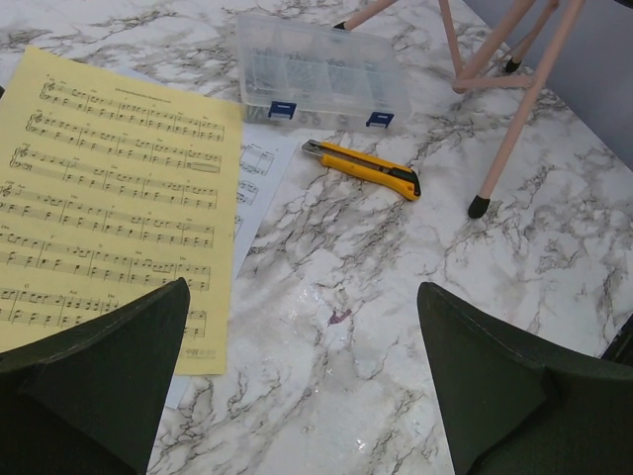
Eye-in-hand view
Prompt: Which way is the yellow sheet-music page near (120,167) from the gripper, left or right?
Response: Left, that's it.

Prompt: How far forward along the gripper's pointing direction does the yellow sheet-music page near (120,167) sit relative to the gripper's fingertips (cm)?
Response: Looks like 20.2 centimeters.

